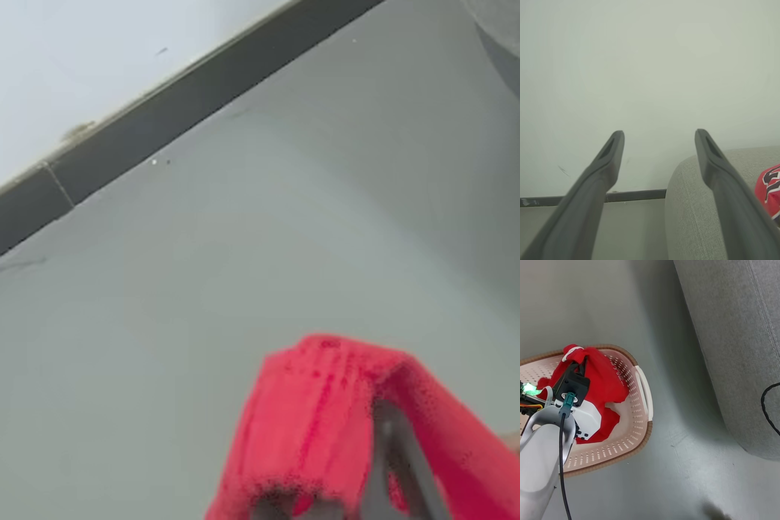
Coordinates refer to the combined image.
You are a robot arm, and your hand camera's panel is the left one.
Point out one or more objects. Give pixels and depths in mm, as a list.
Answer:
- dark baseboard (1, 218): 657 mm

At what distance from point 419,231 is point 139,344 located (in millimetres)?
231

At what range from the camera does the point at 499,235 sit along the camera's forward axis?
1.785 feet

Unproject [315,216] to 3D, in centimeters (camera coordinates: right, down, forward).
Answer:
(4.6, -3.4, 60.8)

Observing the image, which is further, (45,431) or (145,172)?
(145,172)

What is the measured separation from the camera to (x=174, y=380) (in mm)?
542

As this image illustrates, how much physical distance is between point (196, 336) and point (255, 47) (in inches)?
11.59

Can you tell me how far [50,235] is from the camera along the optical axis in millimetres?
674

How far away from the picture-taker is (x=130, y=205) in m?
0.672

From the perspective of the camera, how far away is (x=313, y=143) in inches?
26.03

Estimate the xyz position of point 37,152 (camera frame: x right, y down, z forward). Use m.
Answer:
(-0.181, -0.085, 0.652)

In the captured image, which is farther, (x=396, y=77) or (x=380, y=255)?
(x=396, y=77)

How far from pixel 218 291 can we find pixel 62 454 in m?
0.165

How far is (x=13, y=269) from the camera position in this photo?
662 millimetres

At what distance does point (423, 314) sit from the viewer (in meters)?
0.519

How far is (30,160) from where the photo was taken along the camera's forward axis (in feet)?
2.138

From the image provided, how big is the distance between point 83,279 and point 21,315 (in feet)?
0.185
